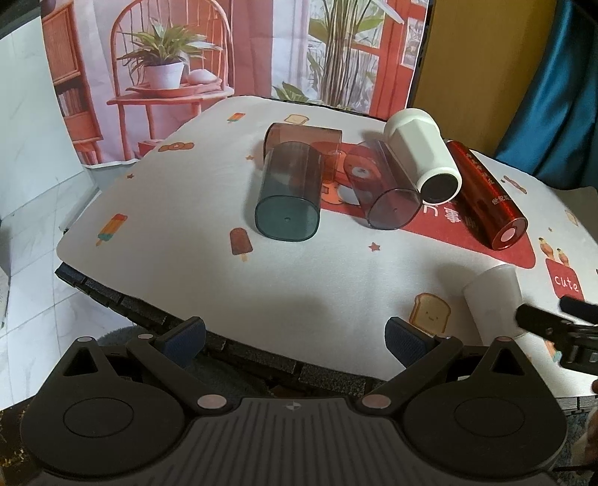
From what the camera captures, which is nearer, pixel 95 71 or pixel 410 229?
pixel 410 229

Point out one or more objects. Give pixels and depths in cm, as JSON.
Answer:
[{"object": "red cylinder", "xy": [486, 194], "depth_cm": 30.5}, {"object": "blue cup", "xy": [289, 194], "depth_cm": 24.9}, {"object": "white cylinder", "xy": [423, 153], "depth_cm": 31.8}]

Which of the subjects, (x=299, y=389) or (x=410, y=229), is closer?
(x=299, y=389)

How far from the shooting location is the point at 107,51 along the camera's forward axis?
21.82 inches

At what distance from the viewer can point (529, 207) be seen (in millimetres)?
386

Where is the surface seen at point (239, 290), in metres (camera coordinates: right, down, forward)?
(-0.049, 0.034, 0.249)

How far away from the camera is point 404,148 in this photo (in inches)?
13.69

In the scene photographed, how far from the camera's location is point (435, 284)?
26.7 centimetres

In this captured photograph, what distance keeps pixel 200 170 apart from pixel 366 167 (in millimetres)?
225

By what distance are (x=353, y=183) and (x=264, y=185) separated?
11.5 cm

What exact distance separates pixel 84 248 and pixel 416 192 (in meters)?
0.383

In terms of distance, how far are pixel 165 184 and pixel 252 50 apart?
530 mm

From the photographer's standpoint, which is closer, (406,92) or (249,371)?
(249,371)

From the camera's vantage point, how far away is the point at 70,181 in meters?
1.137

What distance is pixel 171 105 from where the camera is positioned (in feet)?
2.403

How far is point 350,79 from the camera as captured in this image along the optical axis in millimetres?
645

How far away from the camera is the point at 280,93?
0.707 m

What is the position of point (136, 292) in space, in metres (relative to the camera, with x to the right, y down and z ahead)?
(-0.152, 0.039, 0.236)
